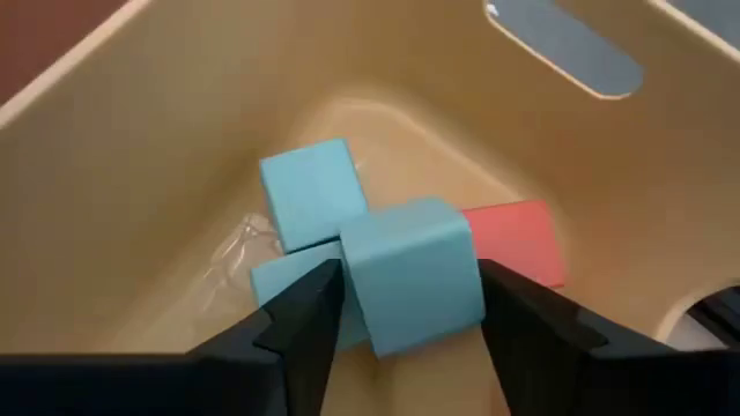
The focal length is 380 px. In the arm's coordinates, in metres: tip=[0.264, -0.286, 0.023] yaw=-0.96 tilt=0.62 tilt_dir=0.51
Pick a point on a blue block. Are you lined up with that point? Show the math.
Blue block: at (411, 274)
Where the gripper would land if lowered straight down: (408, 273)
Error right in the image ≈ -0.003 m
Error up in the image ≈ -0.001 m
Image right, in the arm's axes = (cos(yaw), sin(yaw)) = (cos(-0.96), sin(-0.96)) = (0.574, -0.819)
Image up, in the arm's axes = (-sin(yaw), cos(yaw)) = (0.819, 0.574)
Move = error right * image right + error up * image up = -0.003 * (0.574, -0.819) + (-0.001) * (0.819, 0.574) = (-0.003, 0.002) m
New position = tip + move = (0.264, -0.286) + (-0.003, 0.002) = (0.261, -0.284) m
Length of the move = sqrt((-0.003)^2 + 0.002^2) = 0.004 m
Lined up (within 0.02 m)? 0.004 < 0.02, so yes
